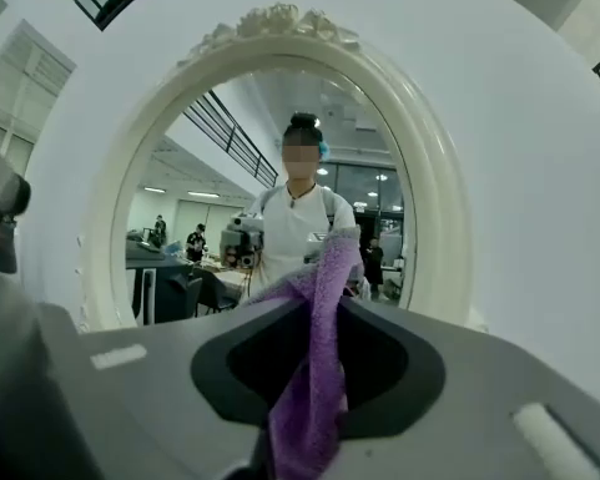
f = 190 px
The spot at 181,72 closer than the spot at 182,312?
Yes

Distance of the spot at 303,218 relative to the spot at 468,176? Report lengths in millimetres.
The distance separating the spot at 468,176 and the spot at 303,218 is roughly 559 mm.

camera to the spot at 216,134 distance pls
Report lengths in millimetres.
Along the camera's viewing axis, the spot at 216,134 is 3329 mm out.

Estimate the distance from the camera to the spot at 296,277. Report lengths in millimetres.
Relative to the camera, the spot at 296,277 sits at a depth of 114 mm.

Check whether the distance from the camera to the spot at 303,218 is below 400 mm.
No

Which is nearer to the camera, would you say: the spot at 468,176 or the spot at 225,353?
Weighing the spot at 468,176 against the spot at 225,353 for camera distance, the nearer is the spot at 225,353.

